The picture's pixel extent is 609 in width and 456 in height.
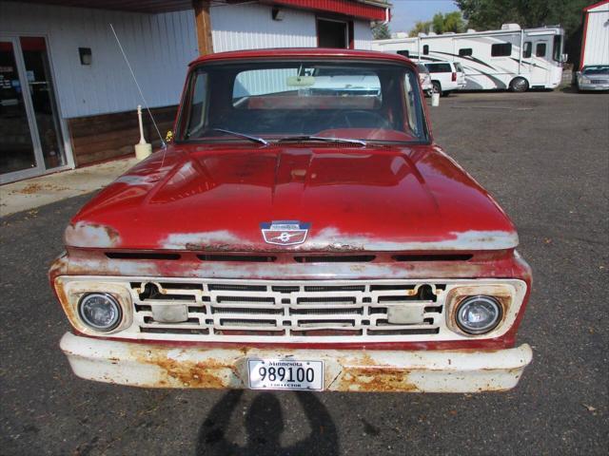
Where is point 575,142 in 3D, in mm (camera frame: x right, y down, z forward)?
(5991, -1906, 11484)

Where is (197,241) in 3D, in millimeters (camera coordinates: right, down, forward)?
(-425, 55, 2059)

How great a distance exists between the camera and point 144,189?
2.49 m

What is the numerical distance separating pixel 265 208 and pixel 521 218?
4599 millimetres

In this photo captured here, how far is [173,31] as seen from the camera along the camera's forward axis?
1092 cm

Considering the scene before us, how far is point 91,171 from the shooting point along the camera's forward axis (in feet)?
29.5

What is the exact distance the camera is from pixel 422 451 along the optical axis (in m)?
2.46

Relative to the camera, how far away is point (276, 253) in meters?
2.04

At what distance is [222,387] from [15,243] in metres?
4.10

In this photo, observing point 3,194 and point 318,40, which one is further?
point 318,40

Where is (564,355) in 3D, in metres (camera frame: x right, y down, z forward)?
(1.61, 0.79, 3.20)

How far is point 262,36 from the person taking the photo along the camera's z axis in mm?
13070

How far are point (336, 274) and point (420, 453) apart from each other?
3.48 ft

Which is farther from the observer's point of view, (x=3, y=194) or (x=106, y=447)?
(x=3, y=194)

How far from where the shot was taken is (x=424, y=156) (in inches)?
118

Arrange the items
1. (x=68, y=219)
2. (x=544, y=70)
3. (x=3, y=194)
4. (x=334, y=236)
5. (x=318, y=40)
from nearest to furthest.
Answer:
(x=334, y=236), (x=68, y=219), (x=3, y=194), (x=318, y=40), (x=544, y=70)

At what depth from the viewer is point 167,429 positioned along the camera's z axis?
2.62 metres

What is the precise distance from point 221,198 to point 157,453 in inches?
49.4

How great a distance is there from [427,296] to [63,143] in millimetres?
8475

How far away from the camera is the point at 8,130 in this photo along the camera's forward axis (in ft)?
26.8

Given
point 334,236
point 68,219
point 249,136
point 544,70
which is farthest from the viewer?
point 544,70

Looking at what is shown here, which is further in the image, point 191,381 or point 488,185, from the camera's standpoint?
point 488,185

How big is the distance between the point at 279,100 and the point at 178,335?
1930 mm
